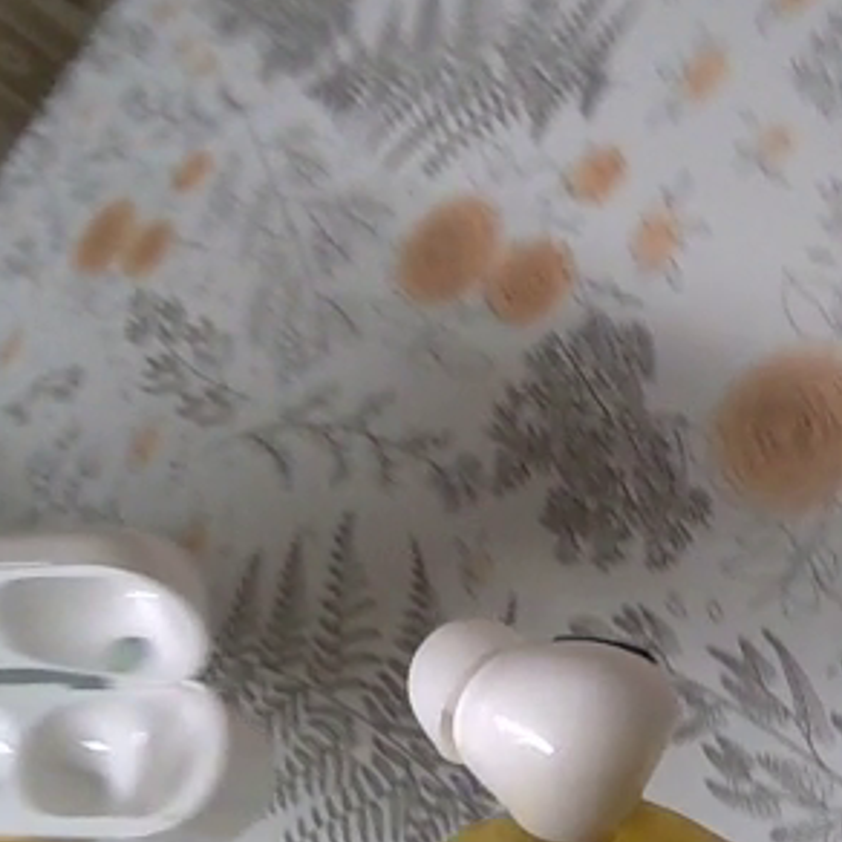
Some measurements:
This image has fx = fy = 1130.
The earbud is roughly 1.3 cm across.
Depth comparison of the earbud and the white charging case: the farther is the white charging case.
